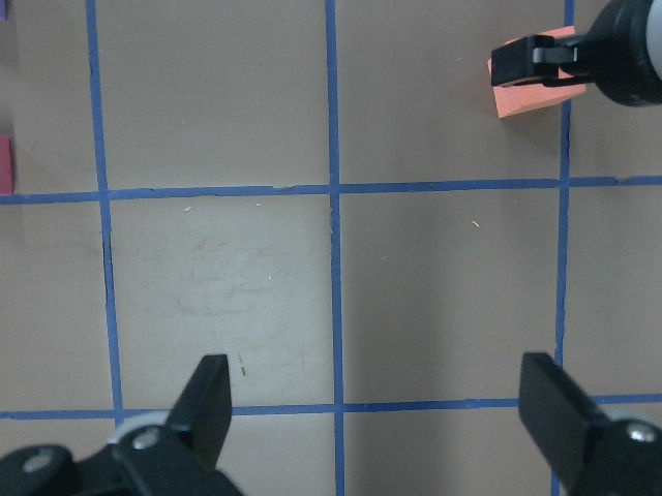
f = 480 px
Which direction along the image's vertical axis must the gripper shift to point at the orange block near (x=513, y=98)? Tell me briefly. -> Up, as the camera sees it.
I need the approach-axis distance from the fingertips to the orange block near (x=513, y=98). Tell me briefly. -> About 324 mm.
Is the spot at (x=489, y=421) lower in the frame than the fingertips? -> Yes.
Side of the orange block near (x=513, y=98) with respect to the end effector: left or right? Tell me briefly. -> The orange block near (x=513, y=98)? right.
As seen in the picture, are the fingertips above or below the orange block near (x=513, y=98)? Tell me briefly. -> The fingertips appear below the orange block near (x=513, y=98) in the picture.
